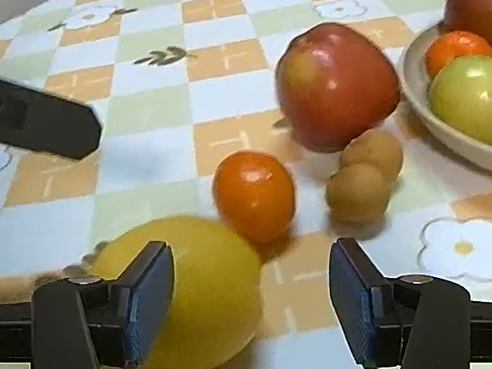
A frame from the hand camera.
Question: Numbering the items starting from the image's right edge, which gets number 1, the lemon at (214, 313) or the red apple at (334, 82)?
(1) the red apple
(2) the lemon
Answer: 1

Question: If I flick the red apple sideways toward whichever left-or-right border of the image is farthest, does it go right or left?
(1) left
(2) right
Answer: 1

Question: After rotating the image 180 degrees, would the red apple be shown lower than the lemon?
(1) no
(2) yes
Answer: 2

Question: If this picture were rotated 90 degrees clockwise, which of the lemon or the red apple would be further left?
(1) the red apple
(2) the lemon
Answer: 2

